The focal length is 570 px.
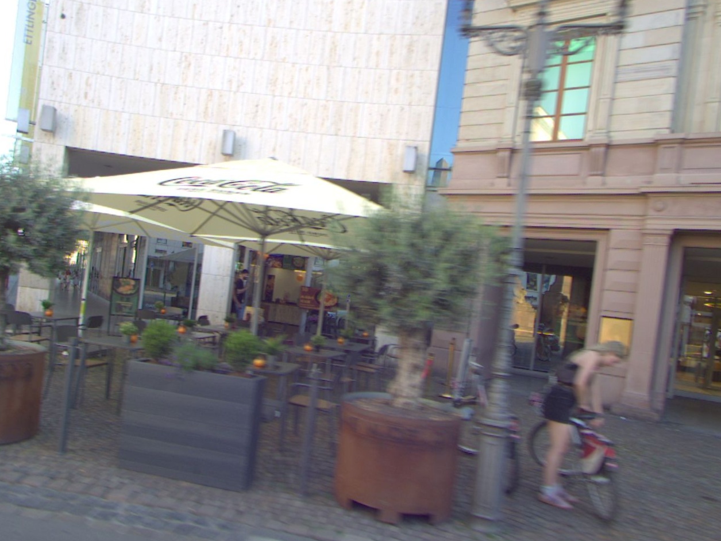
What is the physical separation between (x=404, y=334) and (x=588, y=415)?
2.06m

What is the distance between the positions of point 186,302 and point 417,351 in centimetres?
1761

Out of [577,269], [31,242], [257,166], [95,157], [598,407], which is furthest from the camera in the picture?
[577,269]

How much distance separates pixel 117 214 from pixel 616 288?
8.96 metres

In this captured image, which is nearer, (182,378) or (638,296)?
(182,378)

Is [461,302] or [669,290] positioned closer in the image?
[461,302]

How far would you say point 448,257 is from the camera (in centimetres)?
391

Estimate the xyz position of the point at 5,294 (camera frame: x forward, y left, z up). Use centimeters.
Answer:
(477, 317, -20)

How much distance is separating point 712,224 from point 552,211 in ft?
8.66

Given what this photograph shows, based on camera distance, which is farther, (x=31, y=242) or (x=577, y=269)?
(x=577, y=269)

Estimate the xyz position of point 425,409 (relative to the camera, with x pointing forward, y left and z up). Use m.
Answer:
(4.54, -0.51, -1.07)

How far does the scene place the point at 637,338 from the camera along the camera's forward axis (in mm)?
10806

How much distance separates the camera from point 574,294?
15811mm

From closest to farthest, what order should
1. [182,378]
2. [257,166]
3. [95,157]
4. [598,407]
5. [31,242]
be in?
[182,378] → [31,242] → [598,407] → [257,166] → [95,157]

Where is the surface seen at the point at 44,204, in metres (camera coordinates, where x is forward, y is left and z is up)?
(4.60, 2.68, 0.54)

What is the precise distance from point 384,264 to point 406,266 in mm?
158

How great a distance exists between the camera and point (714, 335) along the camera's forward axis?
20338mm

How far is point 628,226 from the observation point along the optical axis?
36.8 feet

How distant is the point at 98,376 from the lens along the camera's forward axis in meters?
7.94

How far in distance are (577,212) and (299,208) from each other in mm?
8139

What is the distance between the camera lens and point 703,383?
20107 mm

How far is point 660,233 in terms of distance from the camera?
35.3 ft

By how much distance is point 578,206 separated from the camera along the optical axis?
38.4ft
